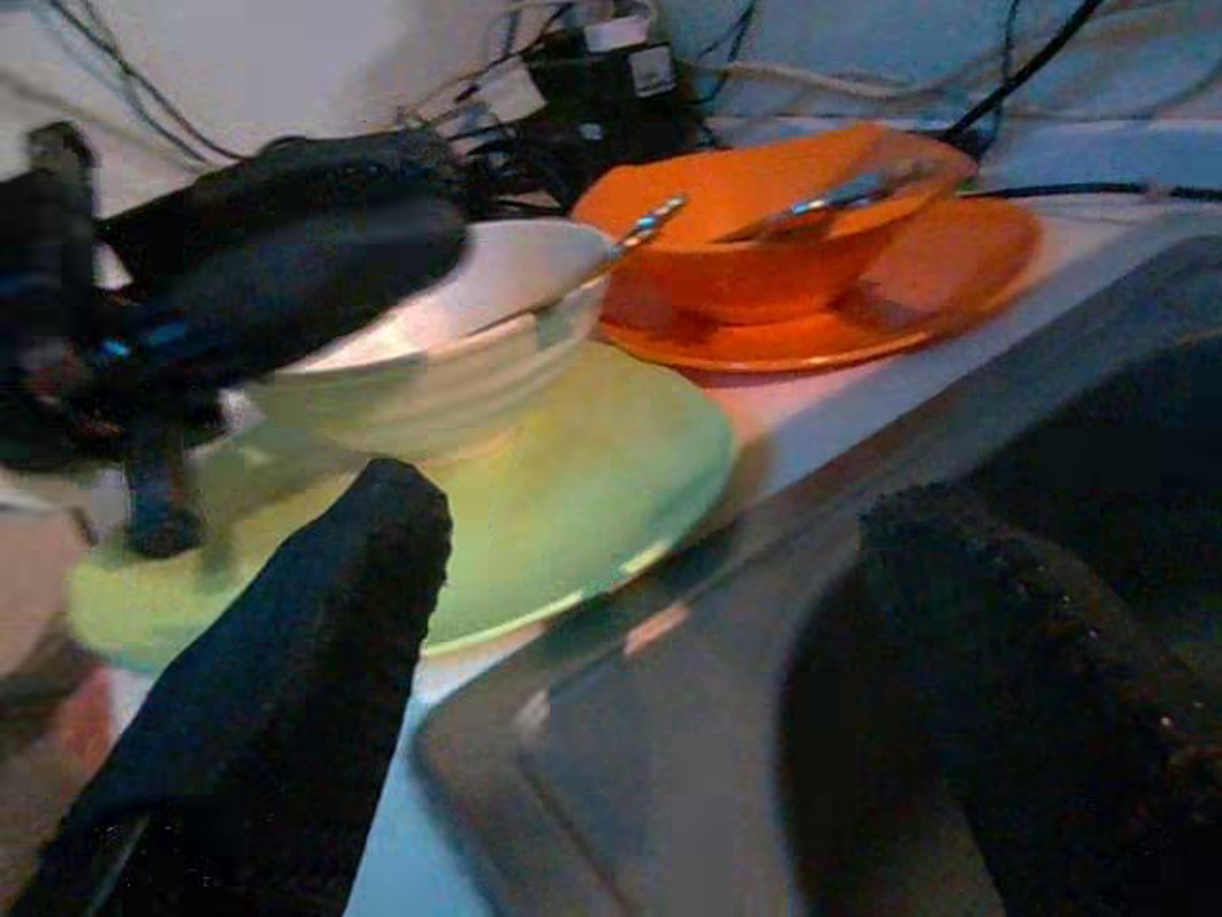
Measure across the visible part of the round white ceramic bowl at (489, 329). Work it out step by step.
Physical span ≈ 12.7 cm
Endpoints: (335, 441), (609, 243)
Span in pixels = sqrt((609 - 335)^2 + (441 - 243)^2) = 338 px
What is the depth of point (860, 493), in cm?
24.9
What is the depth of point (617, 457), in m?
0.266
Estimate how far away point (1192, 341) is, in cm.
29.6
